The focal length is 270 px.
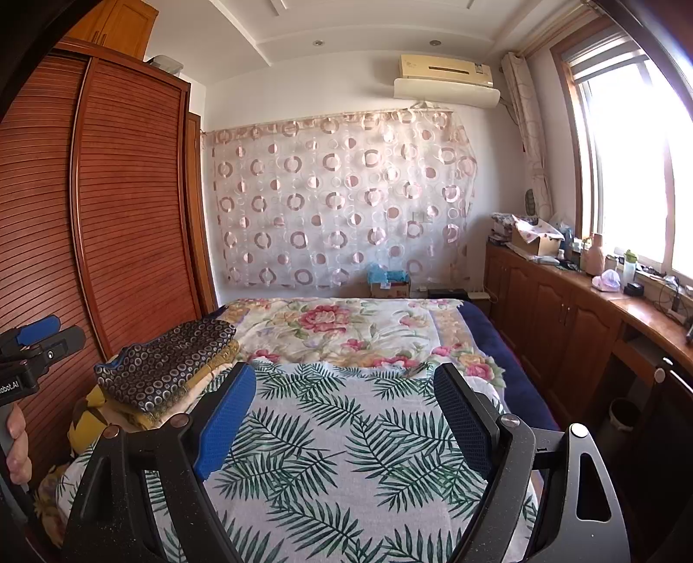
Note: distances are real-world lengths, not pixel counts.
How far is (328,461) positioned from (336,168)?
2030mm

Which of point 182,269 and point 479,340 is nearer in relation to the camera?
point 479,340

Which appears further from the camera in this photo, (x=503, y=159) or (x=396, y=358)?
(x=503, y=159)

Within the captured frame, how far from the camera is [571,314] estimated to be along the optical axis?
1.00 m

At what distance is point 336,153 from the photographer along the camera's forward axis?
1.89 metres

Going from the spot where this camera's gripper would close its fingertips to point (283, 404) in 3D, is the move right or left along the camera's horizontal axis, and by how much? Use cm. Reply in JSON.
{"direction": "left", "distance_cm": 9.8}

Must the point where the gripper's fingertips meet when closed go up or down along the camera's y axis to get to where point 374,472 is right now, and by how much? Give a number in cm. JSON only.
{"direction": "down", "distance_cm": 16.8}

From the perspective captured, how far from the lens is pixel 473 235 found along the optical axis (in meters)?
1.97

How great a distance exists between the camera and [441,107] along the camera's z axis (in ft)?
5.46

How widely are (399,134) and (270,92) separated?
117.3 centimetres

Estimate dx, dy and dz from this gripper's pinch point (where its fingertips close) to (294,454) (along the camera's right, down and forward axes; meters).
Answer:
(-0.067, 0.163, 0.166)

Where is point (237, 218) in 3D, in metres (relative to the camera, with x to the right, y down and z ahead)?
(-0.937, -0.674, 2.121)

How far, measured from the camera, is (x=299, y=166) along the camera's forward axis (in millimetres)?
1941

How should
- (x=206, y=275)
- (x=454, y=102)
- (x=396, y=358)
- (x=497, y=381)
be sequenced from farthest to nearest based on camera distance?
(x=206, y=275) > (x=454, y=102) > (x=396, y=358) > (x=497, y=381)

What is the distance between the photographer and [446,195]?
1.89m

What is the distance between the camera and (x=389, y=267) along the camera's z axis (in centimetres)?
212.9

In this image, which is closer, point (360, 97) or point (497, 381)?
point (497, 381)

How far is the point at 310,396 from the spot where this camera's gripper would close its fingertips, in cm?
30.3

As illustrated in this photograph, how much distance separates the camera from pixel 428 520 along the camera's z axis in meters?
0.19

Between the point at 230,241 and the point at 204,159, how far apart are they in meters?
0.83

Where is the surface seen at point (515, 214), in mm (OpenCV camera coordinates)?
(1427, -697, 1872)

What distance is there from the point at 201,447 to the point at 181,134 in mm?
1582

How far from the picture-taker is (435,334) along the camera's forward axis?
111.5 centimetres

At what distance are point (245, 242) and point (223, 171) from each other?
2.250ft

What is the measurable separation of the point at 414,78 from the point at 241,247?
1.99 meters

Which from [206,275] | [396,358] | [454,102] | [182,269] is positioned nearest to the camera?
[396,358]

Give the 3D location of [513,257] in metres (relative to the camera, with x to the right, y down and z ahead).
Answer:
(1.147, -0.273, 1.577)
